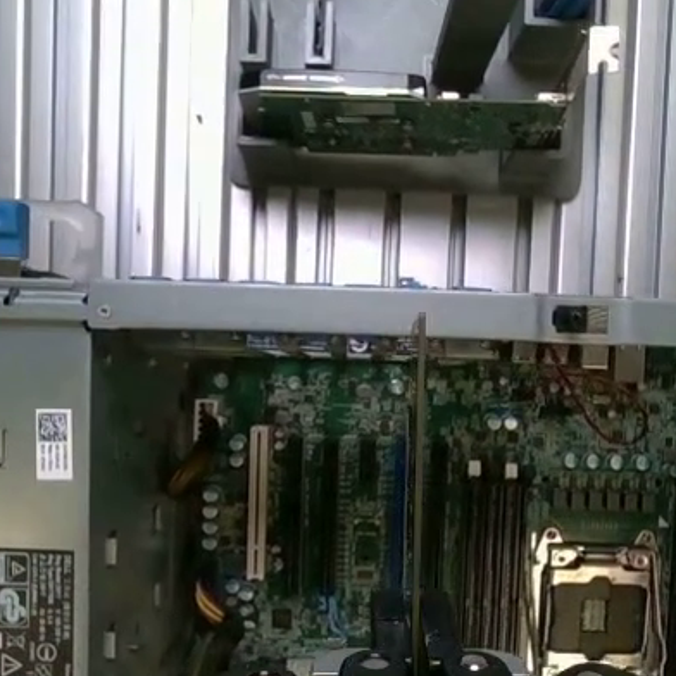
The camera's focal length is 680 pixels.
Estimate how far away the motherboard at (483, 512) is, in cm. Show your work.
Real span ≈ 27.4 cm
Opposite edges: (199, 512), (673, 512)
Span in the image = 673 − 199 = 474 px
Depth = focal length × real span ÷ span in the image = 680 × 27.4 ÷ 474 = 39.3 cm
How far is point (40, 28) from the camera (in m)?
0.394
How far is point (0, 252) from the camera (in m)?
0.242
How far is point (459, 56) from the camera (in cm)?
35.8
